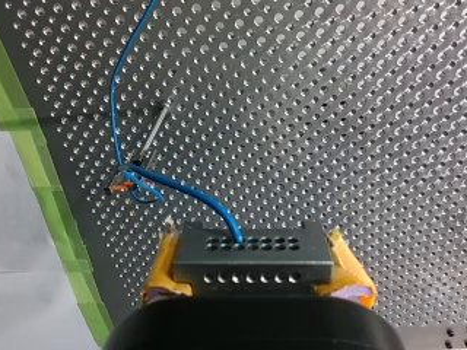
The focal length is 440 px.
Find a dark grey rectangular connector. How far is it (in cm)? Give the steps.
Pixel: (280, 263)
Endpoints: (174, 258), (330, 258)
Apparent span = 330 - 174 = 156 px
Real span ~ 4.0 cm
Distance = focal length * real span / apparent span = 440 * 4.0 / 156 = 11.3 cm
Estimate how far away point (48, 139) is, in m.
0.530
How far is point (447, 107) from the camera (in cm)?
47.9
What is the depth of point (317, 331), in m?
0.076
